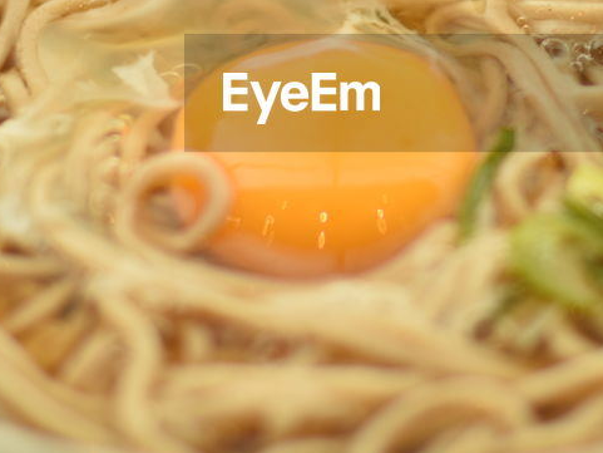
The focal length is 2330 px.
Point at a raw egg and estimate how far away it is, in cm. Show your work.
Location: (327, 152)
Edge pixels: (179, 146), (471, 136)
Size in pixels = sqrt((471 - 179)**2 + (146 - 136)**2) = 292 px
Actual size ~ 4.3 cm
Depth = focal length * actual size / size in pixels = 2330 * 4.3 / 292 = 34.3 cm
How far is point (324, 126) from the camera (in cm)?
34.7
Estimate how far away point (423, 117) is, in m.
0.348
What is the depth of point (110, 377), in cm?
30.4
